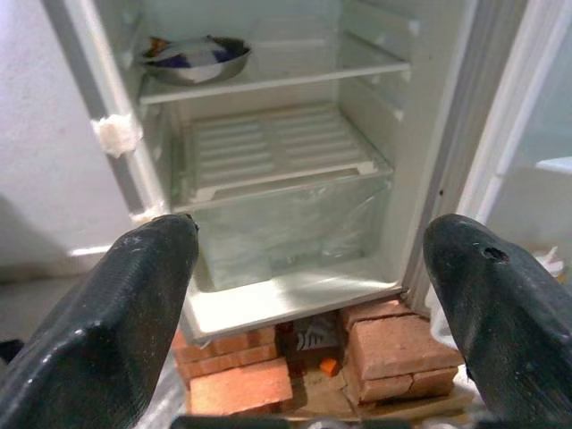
(1) Estimate the distance between the camera and the spot at pixel 139,358. Measure in centimetres. Digits only.
Solution: 6.8
(2) In the actual world, the spot at pixel 78,291 is how far from the spot at pixel 216,40 (centimetres)? Digits only.
Solution: 53.7
(3) How much more remote from the camera is the spot at pixel 216,40 than the spot at pixel 78,291 (centimetres)? Digits only.
Solution: 46.2
(4) Find the distance between the spot at pixel 456,248 and the camera. Measure in centimetres. Digits only.
Solution: 8.1
(5) Range to the spot at pixel 137,131 (centimetres)? Digits only.
Solution: 40.8
(6) Of the spot at pixel 477,37 and the spot at pixel 219,202, which has the smaller depth?
Solution: spot at pixel 477,37
